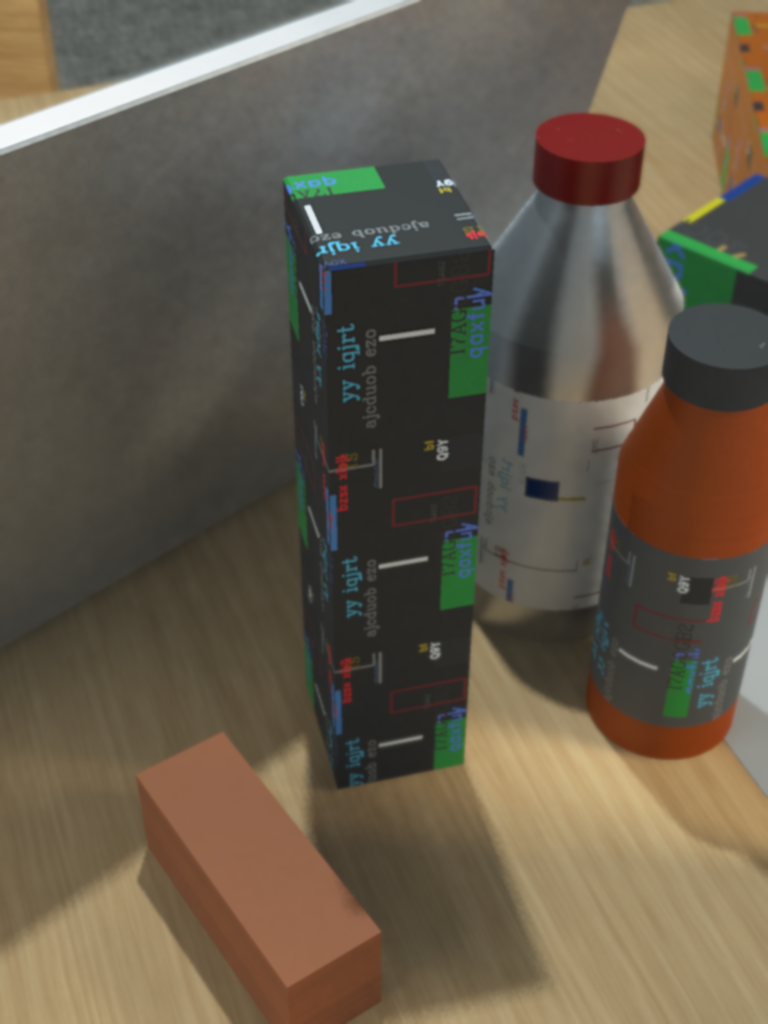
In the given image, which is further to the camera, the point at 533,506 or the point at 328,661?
the point at 533,506

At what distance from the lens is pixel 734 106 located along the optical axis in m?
0.687

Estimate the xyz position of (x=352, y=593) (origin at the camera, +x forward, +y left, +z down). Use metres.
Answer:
(0.380, 0.008, 0.021)

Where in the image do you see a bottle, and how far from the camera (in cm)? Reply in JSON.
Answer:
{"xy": [686, 543], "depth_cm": 38.4}

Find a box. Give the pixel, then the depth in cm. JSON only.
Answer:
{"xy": [388, 457], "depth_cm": 35.4}

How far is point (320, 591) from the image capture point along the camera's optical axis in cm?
39.9

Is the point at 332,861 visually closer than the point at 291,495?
Yes

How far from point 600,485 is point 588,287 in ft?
0.213

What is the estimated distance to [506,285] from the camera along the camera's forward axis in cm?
41.1

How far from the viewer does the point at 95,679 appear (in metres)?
0.465

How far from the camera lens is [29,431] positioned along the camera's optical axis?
401 millimetres

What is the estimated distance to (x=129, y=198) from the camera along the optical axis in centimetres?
36.2

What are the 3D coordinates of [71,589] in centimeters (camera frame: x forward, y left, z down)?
(48.0, 10.3, 2.6)

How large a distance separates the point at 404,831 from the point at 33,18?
0.790 m

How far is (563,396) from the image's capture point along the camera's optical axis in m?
0.414

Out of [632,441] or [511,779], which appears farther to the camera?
[511,779]

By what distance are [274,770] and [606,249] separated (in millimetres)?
181

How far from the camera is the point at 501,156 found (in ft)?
1.580

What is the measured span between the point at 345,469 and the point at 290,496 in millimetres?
184
